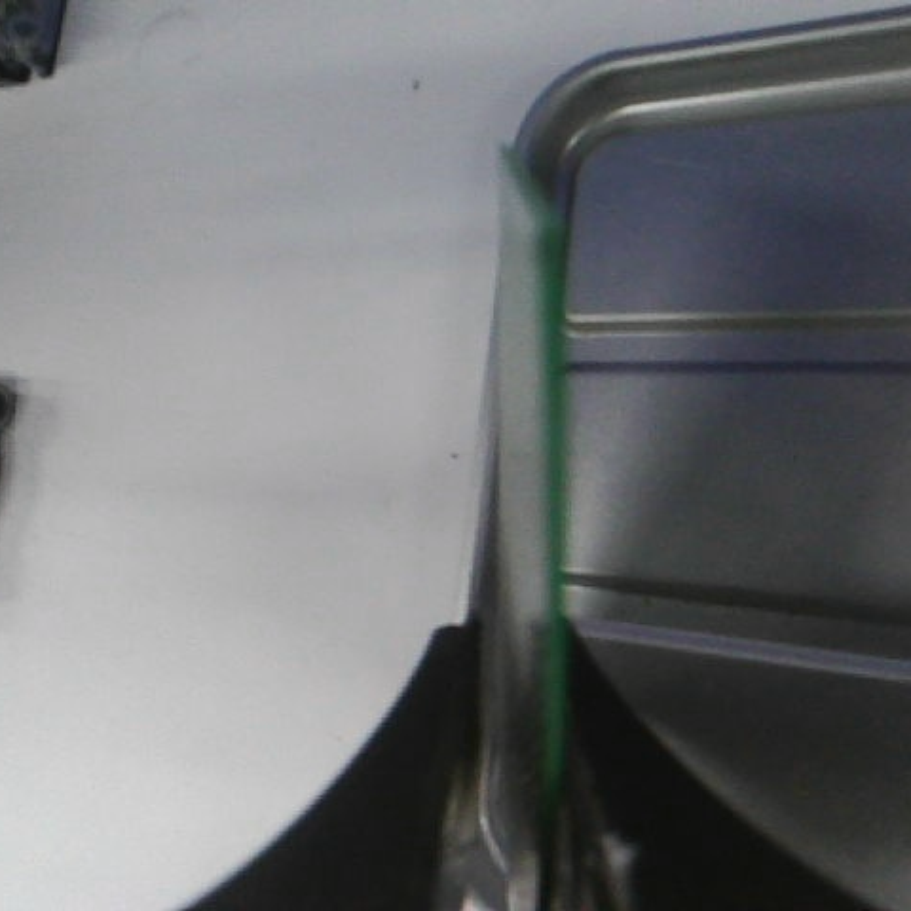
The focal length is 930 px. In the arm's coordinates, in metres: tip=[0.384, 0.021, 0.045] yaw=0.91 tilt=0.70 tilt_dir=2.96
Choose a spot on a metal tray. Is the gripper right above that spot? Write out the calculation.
Metal tray: pixel (834, 260)
Spot straight below the gripper: (598, 685)
Offset right in the image ≈ 0.044 m
Offset up in the image ≈ 0.066 m
Image right, in the arm's axes = (cos(yaw), sin(yaw)) = (cos(0.91), sin(0.91)) = (0.614, 0.790)
Image up, in the arm's axes = (-sin(yaw), cos(yaw)) = (-0.790, 0.614)
Move = offset right · image right + offset up · image up = 0.044 · (0.614, 0.790) + 0.066 · (-0.790, 0.614) = (-0.025, 0.075) m
Goal = tip + move = (0.384, 0.021) + (-0.025, 0.075) = (0.359, 0.096) m
Length of the move = √((-0.025)² + 0.075²) = 0.079 m
Lined up (within 0.02 m)? 0.079 ≥ 0.02, so no
